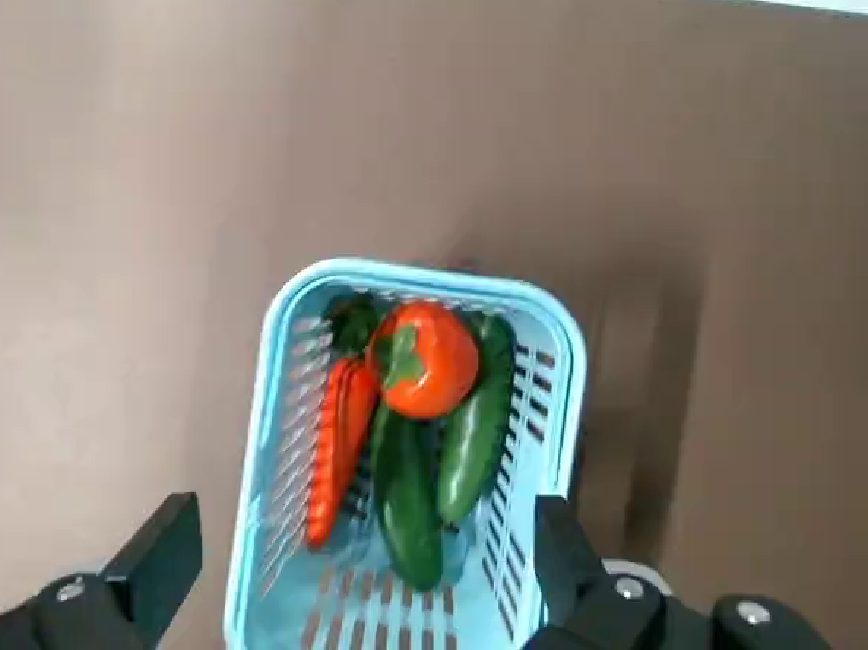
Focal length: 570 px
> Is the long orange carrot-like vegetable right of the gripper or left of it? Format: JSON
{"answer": "left"}
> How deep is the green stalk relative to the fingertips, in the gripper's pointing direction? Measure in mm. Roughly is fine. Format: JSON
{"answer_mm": 269}
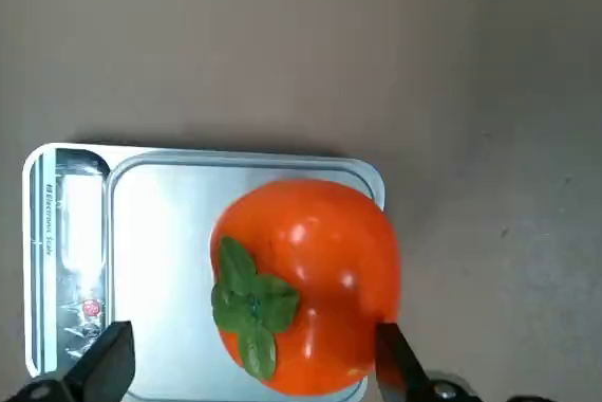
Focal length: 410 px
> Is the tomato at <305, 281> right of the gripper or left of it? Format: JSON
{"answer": "right"}
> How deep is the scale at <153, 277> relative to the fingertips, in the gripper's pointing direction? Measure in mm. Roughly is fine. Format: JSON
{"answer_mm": 68}
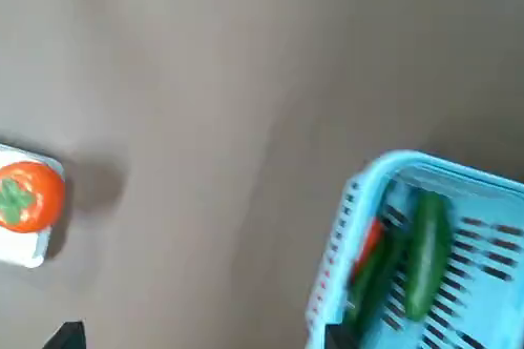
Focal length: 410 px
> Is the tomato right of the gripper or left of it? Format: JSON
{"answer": "left"}
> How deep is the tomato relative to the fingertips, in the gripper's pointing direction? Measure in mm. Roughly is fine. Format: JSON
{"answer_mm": 299}
